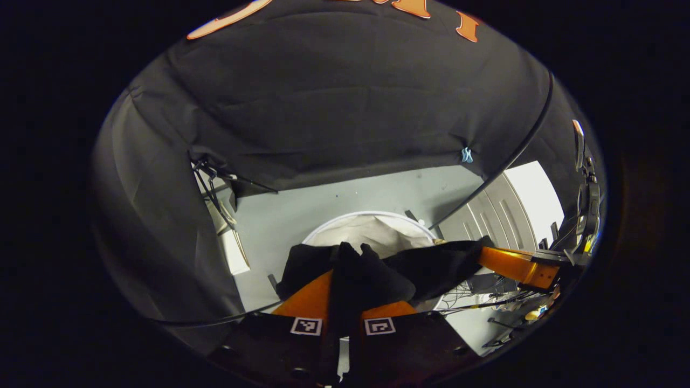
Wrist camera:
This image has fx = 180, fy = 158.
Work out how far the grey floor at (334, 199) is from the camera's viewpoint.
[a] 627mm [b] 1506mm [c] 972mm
c
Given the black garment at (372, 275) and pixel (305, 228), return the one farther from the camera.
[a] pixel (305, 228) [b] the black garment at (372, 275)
a
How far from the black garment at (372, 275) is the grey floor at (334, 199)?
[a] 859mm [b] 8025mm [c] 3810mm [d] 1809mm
a
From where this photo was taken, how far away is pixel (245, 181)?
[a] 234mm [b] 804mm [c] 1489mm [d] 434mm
b
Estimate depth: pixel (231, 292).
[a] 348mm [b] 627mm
b
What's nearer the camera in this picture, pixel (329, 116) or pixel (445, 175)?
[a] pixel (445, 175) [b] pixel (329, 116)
b
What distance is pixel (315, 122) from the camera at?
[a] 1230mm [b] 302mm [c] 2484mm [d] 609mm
d
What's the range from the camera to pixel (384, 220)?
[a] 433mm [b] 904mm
a
